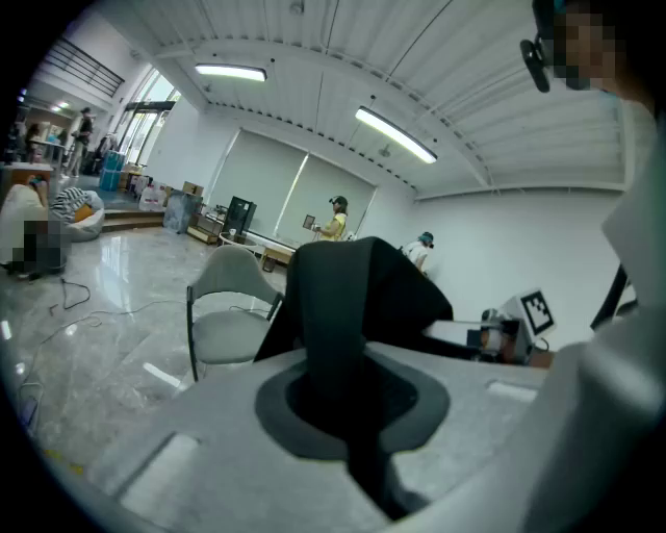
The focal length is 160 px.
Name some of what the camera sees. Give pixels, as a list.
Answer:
- black strap (335,333)

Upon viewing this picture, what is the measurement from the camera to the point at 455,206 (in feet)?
8.407

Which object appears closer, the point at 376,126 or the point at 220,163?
the point at 376,126

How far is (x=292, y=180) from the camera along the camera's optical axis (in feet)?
10.514

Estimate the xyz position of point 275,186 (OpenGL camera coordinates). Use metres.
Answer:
(-1.429, 1.747, -3.150)

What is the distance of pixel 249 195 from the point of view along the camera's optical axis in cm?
305.2

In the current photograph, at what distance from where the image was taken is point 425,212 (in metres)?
3.346

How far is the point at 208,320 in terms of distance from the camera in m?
0.664

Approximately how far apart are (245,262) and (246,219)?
2.149 metres

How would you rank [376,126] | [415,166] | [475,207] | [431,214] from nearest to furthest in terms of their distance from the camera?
[376,126], [475,207], [415,166], [431,214]

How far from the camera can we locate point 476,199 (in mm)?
2140

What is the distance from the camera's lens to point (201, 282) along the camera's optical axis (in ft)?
2.092

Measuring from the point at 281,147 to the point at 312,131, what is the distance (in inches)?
31.21

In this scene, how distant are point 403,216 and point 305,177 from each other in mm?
2569

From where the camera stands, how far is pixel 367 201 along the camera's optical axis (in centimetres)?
366.4

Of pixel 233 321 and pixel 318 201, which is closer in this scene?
pixel 233 321

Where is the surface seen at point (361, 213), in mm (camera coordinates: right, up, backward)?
(542, 1251, -3707)

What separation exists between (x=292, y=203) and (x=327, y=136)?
1648 millimetres
